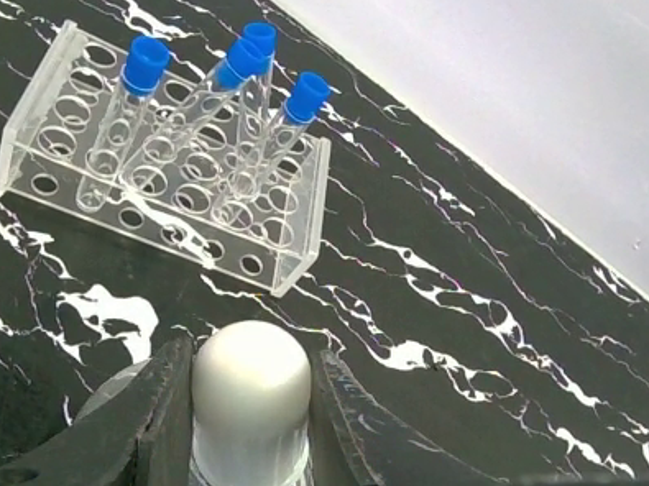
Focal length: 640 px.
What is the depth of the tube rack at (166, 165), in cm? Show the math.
Actual span ≈ 13.0 cm
Edge pixels: (20, 100), (319, 238)
Span in the image = sqrt((319 - 20)^2 + (238 - 100)^2) = 329 px
Depth = focal length * actual span / span in the image = 640 * 13.0 / 329 = 25.3 cm
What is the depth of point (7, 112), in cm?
28.4
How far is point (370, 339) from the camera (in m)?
0.307
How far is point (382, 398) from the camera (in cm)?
29.2
